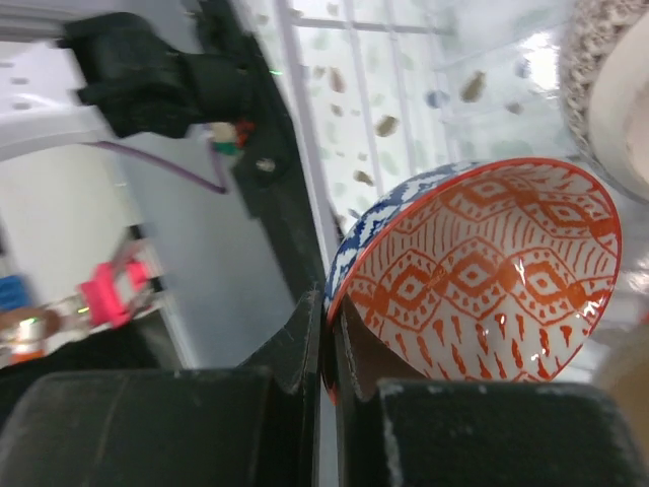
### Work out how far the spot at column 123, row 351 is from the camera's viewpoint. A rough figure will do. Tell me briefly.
It's about 96 cm away.

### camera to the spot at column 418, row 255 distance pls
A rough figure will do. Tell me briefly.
Close to 16 cm.

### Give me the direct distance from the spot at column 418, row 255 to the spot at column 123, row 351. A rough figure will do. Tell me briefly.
About 100 cm.

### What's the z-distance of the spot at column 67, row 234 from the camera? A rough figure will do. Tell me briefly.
Around 197 cm.

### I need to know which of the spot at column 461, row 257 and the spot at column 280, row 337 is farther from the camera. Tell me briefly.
The spot at column 461, row 257.

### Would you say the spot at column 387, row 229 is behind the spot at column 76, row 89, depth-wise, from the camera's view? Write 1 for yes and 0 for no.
0

